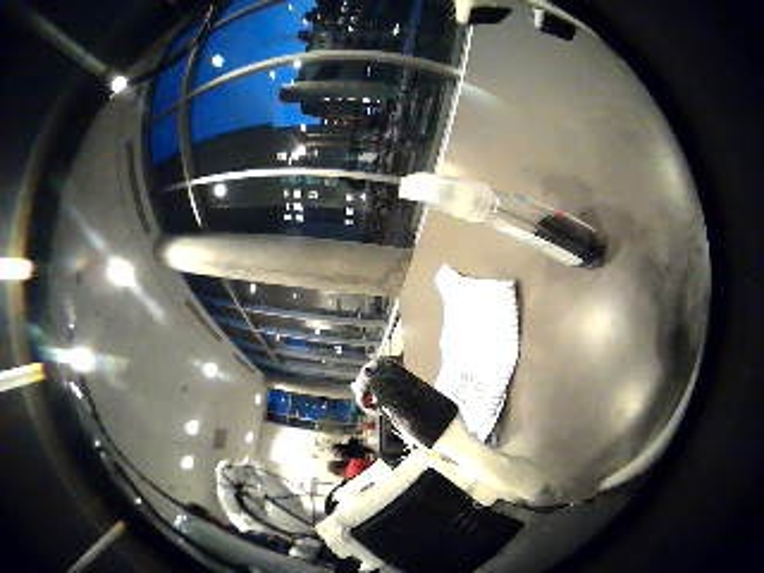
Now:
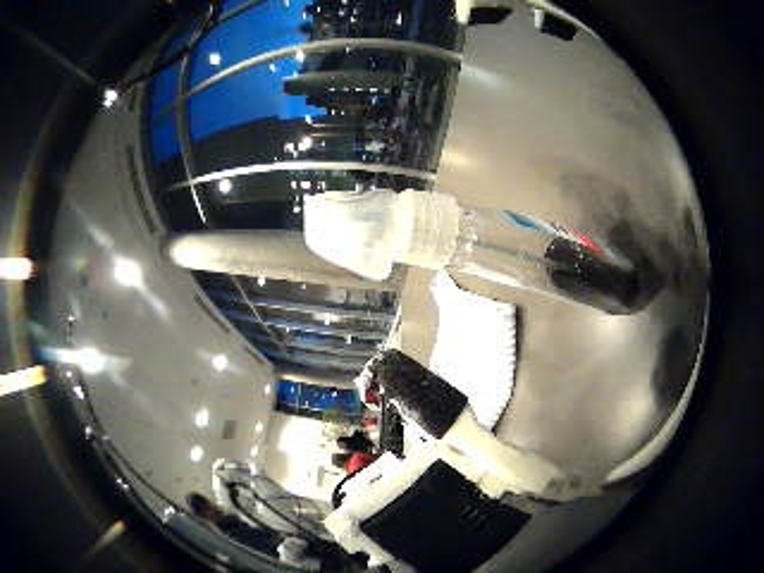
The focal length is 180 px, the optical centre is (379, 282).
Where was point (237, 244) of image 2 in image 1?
[232, 248]
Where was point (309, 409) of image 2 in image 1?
[299, 419]
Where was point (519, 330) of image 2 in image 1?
[518, 299]
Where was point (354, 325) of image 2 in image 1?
[346, 333]
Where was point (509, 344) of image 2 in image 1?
[512, 310]
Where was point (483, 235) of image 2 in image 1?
[502, 201]
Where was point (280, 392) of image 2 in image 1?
[270, 402]
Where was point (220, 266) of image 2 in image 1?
[215, 269]
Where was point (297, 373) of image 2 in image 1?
[287, 382]
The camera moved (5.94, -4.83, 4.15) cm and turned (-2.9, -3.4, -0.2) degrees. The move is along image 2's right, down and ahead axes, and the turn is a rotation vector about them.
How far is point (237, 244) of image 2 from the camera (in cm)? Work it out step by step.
Same point in image 1: (232, 248)
Lens distortion: too large to triangulate
Depth ≈ 175.3 cm
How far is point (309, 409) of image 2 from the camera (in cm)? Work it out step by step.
Same point in image 1: (299, 419)
Lens distortion: too large to triangulate
Depth ≈ 565.5 cm
